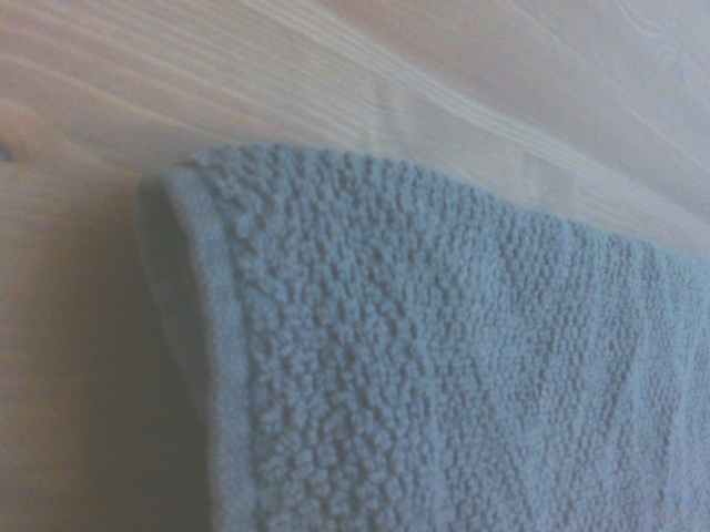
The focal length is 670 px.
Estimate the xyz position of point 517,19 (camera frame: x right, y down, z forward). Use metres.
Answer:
(0.063, -0.096, 0.256)

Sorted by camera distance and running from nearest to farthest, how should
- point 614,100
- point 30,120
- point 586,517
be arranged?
point 30,120
point 586,517
point 614,100

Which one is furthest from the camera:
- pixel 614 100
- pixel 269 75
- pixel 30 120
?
pixel 614 100

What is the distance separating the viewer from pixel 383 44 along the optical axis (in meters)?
0.193

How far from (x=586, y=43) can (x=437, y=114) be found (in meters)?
0.133

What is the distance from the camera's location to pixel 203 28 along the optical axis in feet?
0.480

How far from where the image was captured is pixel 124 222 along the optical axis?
0.127 meters

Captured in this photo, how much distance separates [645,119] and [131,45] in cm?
29.2

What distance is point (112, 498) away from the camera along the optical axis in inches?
4.70

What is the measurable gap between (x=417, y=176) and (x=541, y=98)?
13.3 centimetres

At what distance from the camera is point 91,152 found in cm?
12.4

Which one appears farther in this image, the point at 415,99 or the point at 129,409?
the point at 415,99

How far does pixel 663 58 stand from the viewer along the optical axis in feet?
1.261

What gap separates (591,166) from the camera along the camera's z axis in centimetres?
29.2

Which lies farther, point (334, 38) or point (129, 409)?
point (334, 38)

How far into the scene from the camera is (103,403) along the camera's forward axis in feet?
0.394

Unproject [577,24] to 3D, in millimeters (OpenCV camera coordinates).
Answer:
(99, -110, 298)

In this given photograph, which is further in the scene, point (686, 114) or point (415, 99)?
point (686, 114)

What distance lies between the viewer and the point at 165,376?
0.130m

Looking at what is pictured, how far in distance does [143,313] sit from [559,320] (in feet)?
0.419

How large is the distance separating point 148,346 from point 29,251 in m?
0.027

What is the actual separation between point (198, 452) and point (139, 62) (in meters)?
0.078

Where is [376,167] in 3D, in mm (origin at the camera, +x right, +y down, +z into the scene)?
(5, -23, 143)
